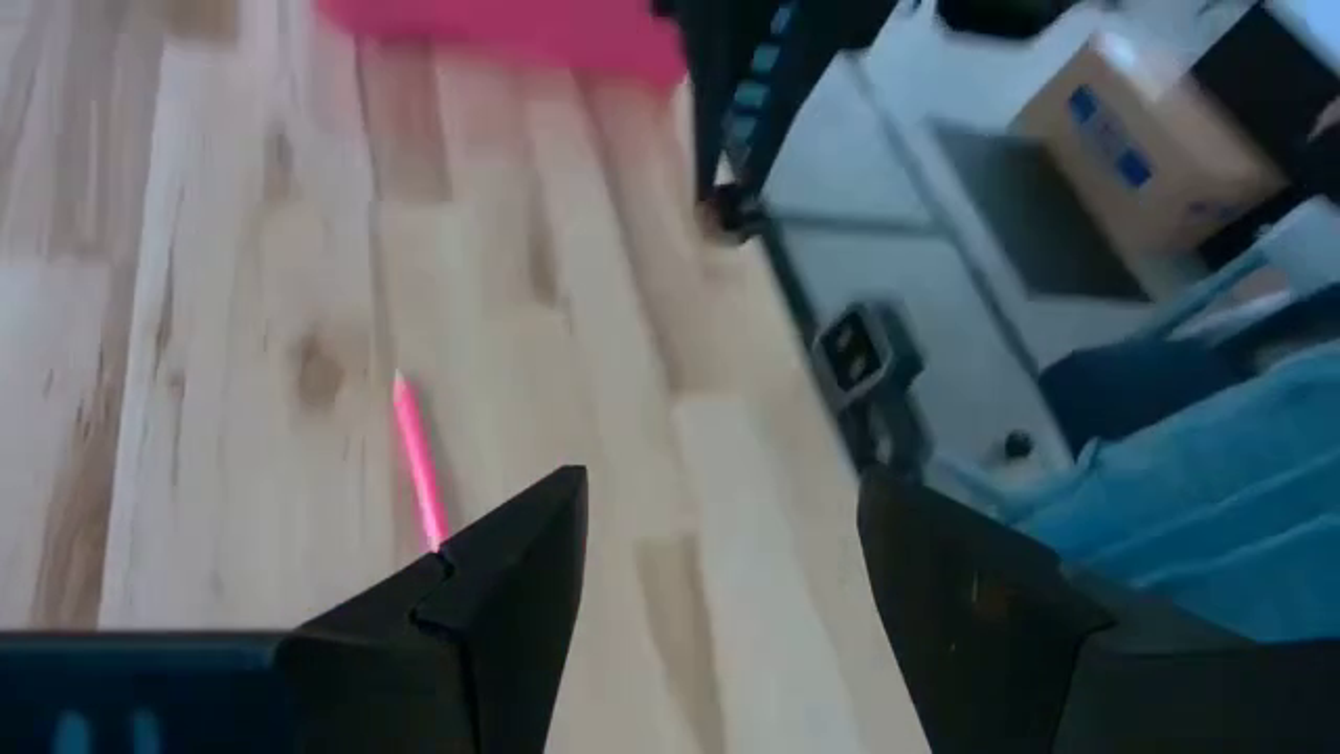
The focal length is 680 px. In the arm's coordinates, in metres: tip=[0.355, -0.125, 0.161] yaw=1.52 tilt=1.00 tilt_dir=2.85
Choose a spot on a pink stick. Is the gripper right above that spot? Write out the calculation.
Pink stick: at (419, 472)
Spot straight below the gripper: (531, 696)
Gap right in the picture: about -0.056 m
Gap up in the picture: about 0.080 m
Picture right, in the arm's axes = (cos(yaw), sin(yaw)) = (cos(1.52), sin(1.52)) = (0.051, 0.999)
Picture up, in the arm's axes = (-sin(yaw), cos(yaw)) = (-0.999, 0.051)
Move = gap right * picture right + gap up * picture up = -0.056 * (0.051, 0.999) + 0.080 * (-0.999, 0.051) = (-0.083, -0.052) m
Target = tip + move = (0.355, -0.125) + (-0.083, -0.052) = (0.272, -0.177) m
Length of the move = sqrt((-0.083)^2 + (-0.052)^2) = 0.098 m
Lined up (within 0.02 m)? 0.098 >= 0.02, so no
